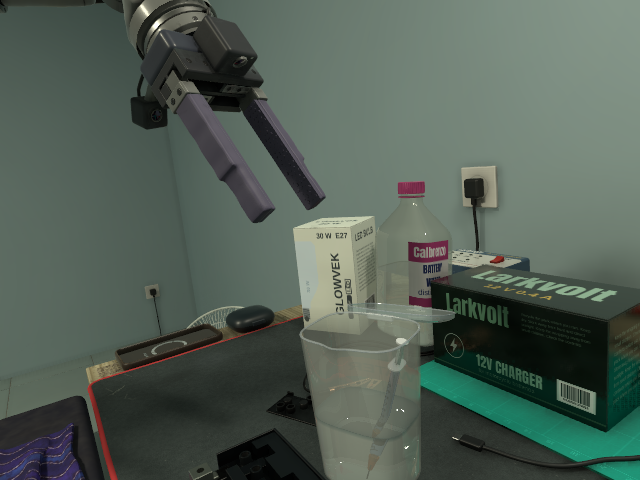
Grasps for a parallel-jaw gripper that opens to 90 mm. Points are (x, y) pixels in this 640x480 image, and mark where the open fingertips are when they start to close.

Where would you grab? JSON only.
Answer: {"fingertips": [[274, 416], [298, 400]]}

